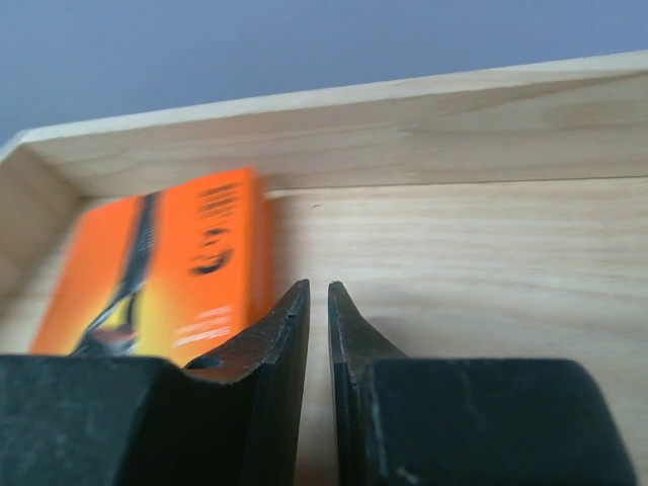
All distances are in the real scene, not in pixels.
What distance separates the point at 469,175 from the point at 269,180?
10.2 cm

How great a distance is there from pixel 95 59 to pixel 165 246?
0.912 ft

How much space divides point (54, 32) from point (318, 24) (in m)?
0.236

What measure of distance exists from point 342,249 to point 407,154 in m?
0.052

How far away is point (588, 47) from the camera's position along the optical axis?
0.268 m

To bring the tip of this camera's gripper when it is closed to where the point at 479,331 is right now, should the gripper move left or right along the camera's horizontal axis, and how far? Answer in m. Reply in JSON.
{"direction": "right", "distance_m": 0.060}

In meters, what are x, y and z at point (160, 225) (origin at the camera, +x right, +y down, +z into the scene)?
(-0.080, -0.007, 0.186)

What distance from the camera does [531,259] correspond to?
15.8cm

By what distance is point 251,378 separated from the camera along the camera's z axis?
0.062m

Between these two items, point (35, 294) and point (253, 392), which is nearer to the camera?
point (253, 392)

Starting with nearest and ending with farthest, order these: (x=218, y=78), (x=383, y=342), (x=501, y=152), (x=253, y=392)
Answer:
(x=253, y=392), (x=383, y=342), (x=501, y=152), (x=218, y=78)

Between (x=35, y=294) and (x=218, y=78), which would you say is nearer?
(x=35, y=294)

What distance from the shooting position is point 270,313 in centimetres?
11.0

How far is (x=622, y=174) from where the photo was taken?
0.163 m

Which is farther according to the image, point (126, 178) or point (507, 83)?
point (126, 178)

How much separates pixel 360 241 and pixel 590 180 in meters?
0.102

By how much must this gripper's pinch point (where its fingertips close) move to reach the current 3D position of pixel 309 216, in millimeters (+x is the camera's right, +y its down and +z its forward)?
(-6, -31, 53)

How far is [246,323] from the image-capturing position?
14.4 cm

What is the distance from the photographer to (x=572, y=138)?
0.153 meters

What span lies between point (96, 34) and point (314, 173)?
27.1 centimetres

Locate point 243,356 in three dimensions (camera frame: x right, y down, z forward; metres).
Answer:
(-0.018, 0.023, 0.080)

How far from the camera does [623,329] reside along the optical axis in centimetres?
13.4

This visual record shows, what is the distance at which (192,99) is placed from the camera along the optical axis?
0.365 m

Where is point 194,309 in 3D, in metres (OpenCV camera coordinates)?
(-0.052, 0.026, 0.150)

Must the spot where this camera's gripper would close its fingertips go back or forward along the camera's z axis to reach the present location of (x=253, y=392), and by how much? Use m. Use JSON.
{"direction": "back", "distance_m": 0.088}

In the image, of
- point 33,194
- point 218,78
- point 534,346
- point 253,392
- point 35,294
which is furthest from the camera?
point 218,78

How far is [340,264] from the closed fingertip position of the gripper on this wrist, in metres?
0.032
